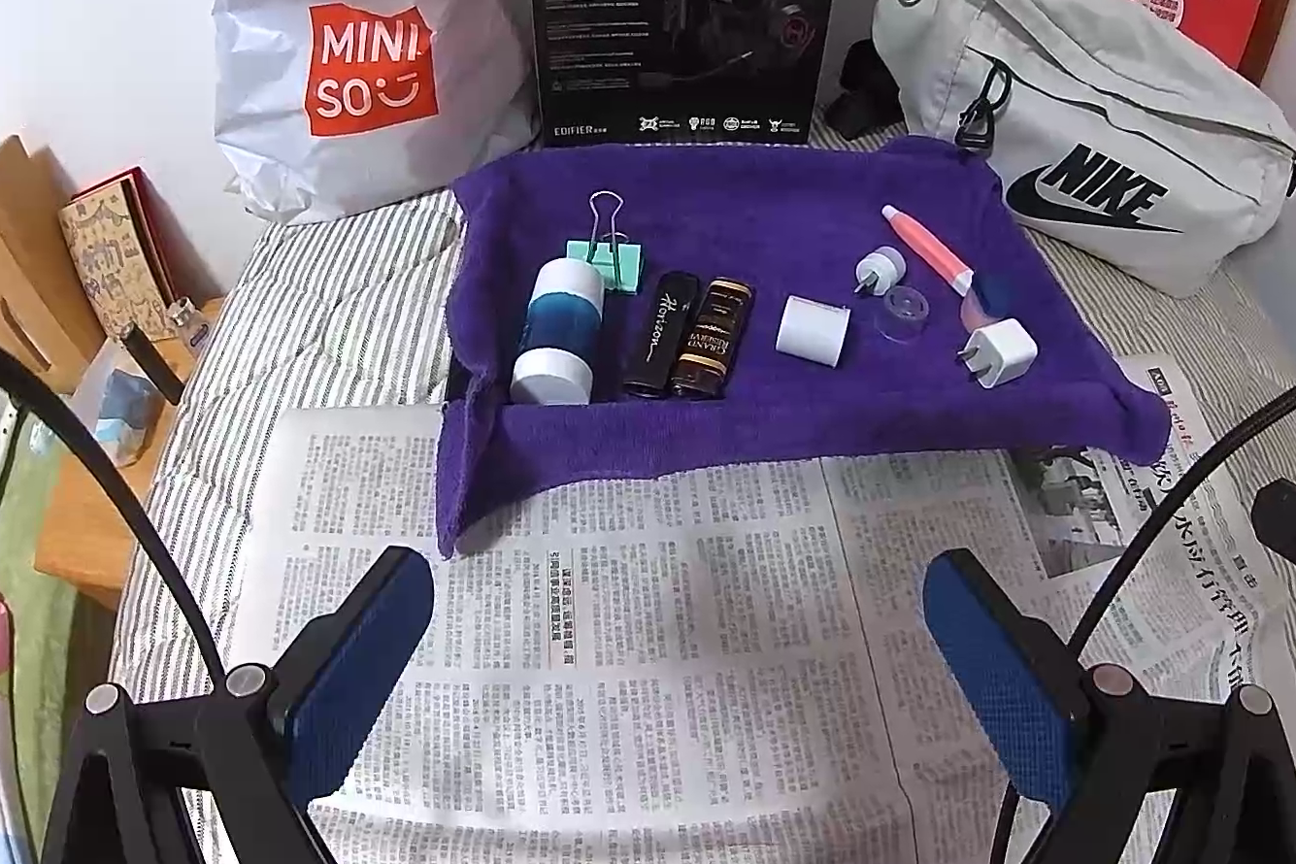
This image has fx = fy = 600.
Let me know whether the white roll at <814, 328> exceeds 1 centimeter in width. Write 1 for yes and 0 for no. Answer: 1
What is the distance between the white roll at <814, 328> and the purple towel at <777, 218>, measured point to point (centimetres)? Answer: 12 centimeters
